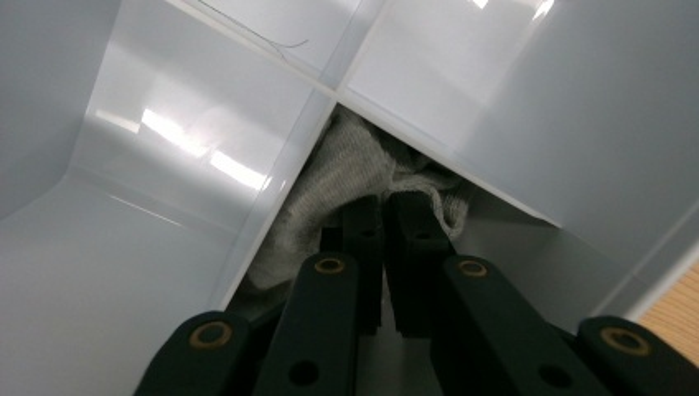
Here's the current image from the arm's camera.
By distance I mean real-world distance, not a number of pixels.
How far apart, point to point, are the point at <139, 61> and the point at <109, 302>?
They're about 71 millimeters apart.

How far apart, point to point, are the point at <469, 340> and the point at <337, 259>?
They're about 27 millimeters apart.

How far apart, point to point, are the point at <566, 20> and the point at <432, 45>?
They're about 40 millimeters apart.

